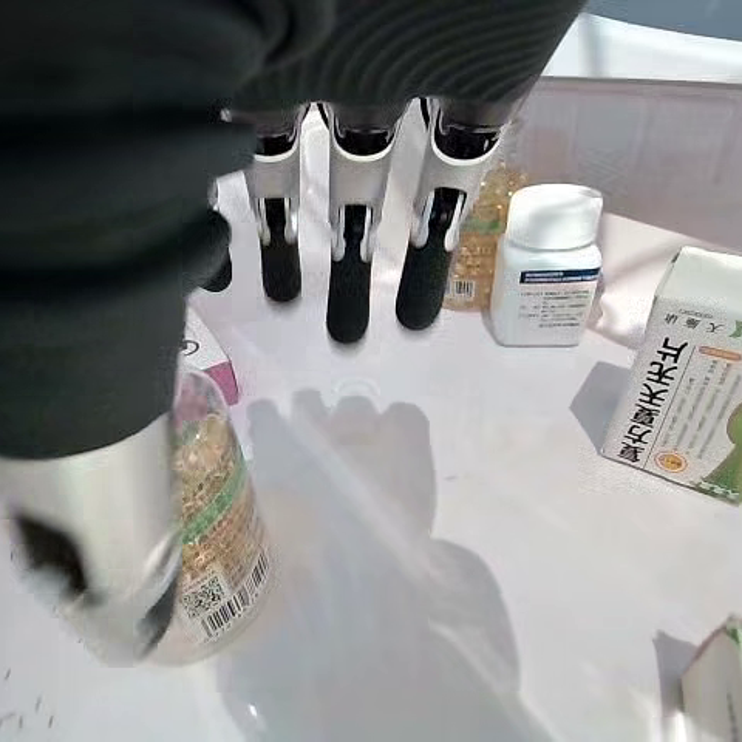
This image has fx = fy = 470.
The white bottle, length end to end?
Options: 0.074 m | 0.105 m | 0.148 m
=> 0.074 m
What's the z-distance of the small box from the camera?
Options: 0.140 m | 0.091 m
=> 0.140 m
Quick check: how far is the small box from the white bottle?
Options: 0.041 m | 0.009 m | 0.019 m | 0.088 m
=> 0.088 m
